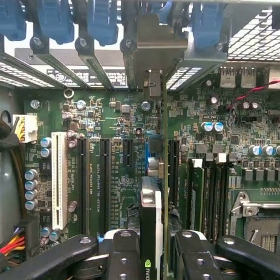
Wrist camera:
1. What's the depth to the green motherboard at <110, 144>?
0.215 m
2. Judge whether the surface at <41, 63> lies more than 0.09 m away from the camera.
yep
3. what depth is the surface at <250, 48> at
0.154 m
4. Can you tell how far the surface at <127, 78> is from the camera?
0.172 m
